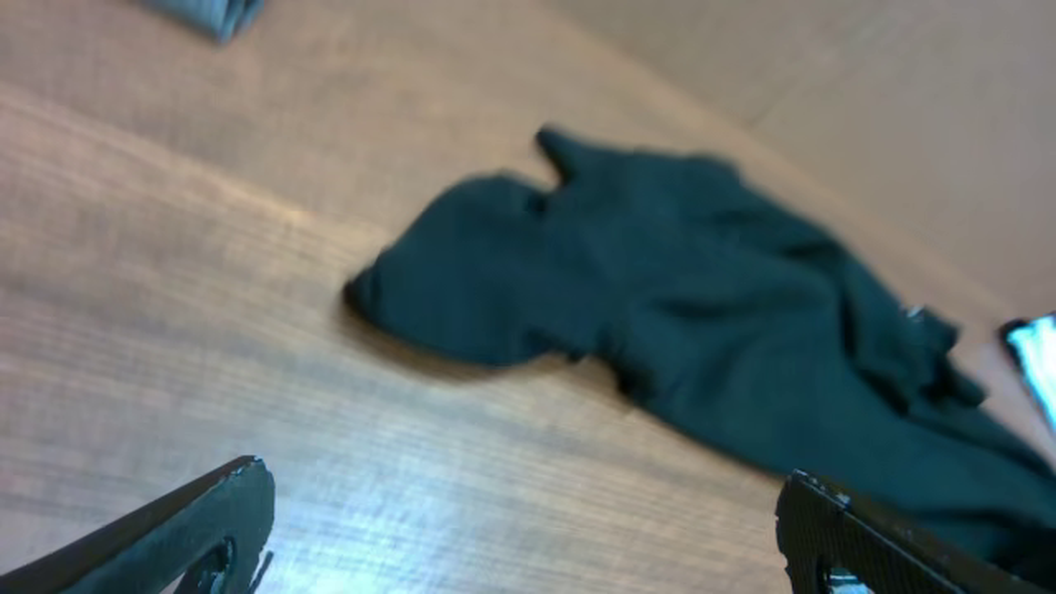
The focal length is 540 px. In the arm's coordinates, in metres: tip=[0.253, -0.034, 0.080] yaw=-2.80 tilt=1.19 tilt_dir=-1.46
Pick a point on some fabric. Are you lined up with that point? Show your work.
Fabric: pixel (647, 269)
Going straight down, the gripper lands at: (362, 583)
Error right in the image ≈ 0.105 m
Error up in the image ≈ 0.148 m
Image right, in the arm's axes = (cos(yaw), sin(yaw)) = (cos(-2.80), sin(-2.80)) = (-0.942, -0.335)
Image up, in the arm's axes = (-sin(yaw), cos(yaw)) = (0.335, -0.942)
Move = error right · image right + error up · image up = 0.105 · (-0.942, -0.335) + 0.148 · (0.335, -0.942) = (-0.049, -0.175) m
Goal = tip + move = (0.253, -0.034) + (-0.049, -0.175) = (0.204, -0.209) m
Distance to move = √((-0.049)² + (-0.175)²) = 0.182 m
Lined up (within 0.02 m)? 0.182 ≥ 0.02, so no
